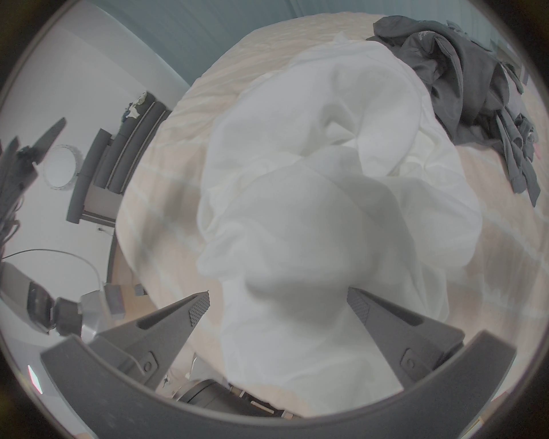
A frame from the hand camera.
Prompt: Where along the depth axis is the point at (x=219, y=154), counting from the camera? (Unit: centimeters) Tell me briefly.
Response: 12.1 centimeters, roughly.

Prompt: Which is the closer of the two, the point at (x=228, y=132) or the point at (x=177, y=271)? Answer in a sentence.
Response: The nearer one is the point at (x=228, y=132).

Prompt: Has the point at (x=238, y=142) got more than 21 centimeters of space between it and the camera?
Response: nope

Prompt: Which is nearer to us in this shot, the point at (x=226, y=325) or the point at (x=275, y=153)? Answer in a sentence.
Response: The closer one is the point at (x=275, y=153).

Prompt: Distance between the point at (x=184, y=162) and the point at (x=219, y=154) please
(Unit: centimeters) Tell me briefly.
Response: Close to 18.2 centimeters.

